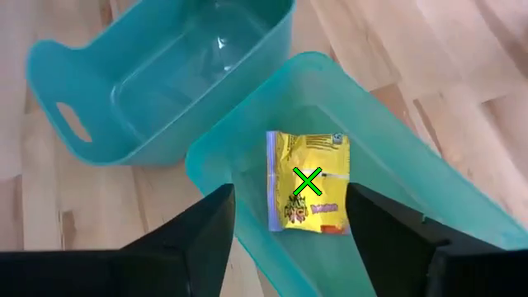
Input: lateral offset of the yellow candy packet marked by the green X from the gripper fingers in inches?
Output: right: 0.8 in
